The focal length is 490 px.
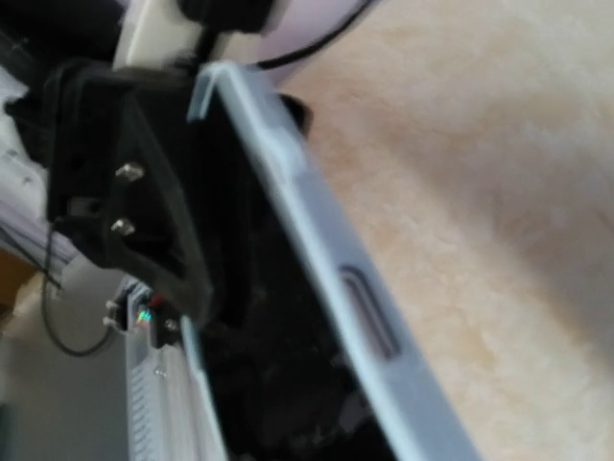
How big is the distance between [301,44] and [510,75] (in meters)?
0.313

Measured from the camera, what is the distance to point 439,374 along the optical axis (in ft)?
0.959

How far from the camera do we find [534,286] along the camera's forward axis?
28.3cm

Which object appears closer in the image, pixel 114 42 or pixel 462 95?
pixel 114 42

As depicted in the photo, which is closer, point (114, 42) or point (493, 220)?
point (114, 42)

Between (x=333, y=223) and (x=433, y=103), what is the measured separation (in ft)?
1.237

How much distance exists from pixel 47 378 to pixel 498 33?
0.668 m

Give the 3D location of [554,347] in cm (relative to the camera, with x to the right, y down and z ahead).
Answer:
(14.4, 6.6, 25.7)

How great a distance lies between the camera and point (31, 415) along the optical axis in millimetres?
571

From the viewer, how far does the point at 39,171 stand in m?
0.384

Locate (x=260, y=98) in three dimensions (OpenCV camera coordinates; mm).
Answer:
(-10, -31, 111)

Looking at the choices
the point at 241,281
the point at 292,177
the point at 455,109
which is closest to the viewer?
the point at 292,177

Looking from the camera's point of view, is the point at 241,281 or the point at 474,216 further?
the point at 474,216

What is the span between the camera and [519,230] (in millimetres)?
310

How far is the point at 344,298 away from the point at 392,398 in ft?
0.056

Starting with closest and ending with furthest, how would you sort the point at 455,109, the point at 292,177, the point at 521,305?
the point at 292,177 < the point at 521,305 < the point at 455,109

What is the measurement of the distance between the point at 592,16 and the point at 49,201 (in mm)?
426

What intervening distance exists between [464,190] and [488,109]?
0.265 ft

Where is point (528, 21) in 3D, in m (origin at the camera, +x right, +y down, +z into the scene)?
(0.207, -0.191, 0.404)

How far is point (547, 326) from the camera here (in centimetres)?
26.6

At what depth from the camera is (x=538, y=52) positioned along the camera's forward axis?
0.378m

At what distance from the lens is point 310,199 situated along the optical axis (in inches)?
3.42

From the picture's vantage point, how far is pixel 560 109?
0.336 meters
